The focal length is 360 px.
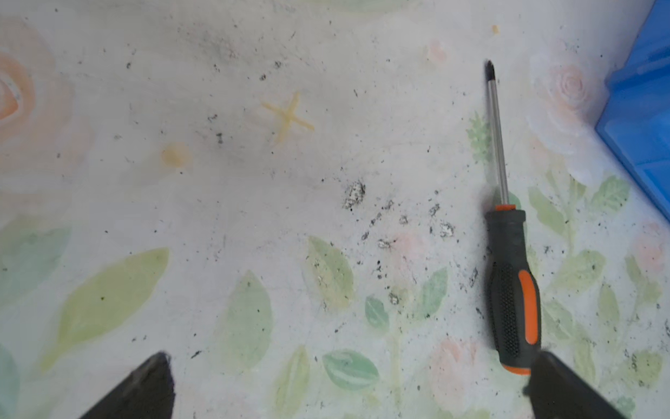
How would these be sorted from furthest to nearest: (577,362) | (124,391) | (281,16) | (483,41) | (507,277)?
(577,362) → (483,41) → (507,277) → (281,16) → (124,391)

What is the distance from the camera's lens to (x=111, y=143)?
0.184 metres

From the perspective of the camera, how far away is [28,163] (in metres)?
0.174

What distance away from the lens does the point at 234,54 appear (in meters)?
0.203

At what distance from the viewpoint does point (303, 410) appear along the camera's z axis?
0.213m

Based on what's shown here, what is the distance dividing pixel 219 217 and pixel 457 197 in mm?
154

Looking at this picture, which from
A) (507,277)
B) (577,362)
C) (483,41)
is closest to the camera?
(507,277)

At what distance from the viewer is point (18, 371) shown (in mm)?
174

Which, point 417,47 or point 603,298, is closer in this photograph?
point 417,47

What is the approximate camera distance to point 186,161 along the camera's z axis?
195 millimetres

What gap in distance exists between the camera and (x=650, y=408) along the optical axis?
305 mm

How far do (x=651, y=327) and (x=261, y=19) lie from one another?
38.7cm

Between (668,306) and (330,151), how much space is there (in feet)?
1.097

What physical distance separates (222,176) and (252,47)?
0.236 ft

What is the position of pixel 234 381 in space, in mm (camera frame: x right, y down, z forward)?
(-51, 82, 202)

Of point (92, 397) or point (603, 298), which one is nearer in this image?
point (92, 397)

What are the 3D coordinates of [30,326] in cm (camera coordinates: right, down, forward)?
(-13.4, 4.7, 17.5)

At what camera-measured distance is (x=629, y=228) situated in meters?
0.304

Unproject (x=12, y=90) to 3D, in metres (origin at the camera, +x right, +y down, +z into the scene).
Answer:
(-0.148, -0.052, 0.172)

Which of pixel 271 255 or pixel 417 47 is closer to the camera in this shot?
pixel 271 255

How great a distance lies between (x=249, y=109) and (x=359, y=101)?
6.8 cm

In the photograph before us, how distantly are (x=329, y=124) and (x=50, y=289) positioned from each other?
0.156m

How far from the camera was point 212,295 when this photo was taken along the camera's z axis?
19.9cm
